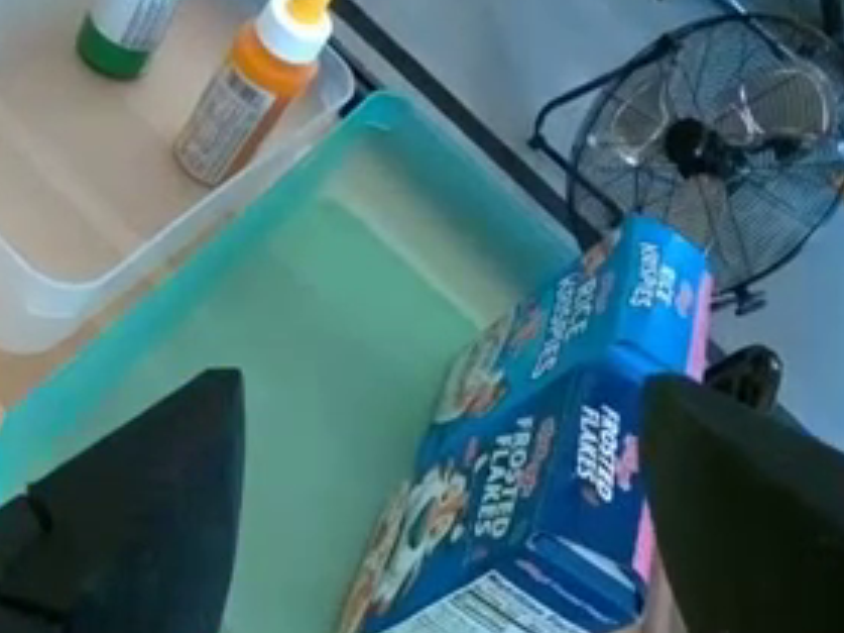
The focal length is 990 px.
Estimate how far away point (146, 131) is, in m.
0.45
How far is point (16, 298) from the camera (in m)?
0.32
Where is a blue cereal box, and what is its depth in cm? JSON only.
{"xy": [503, 570], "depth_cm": 28.2}
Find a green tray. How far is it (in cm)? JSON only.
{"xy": [388, 249], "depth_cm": 47.9}
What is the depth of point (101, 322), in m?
0.38
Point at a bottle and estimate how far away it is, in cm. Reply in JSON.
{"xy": [267, 68], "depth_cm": 39.3}
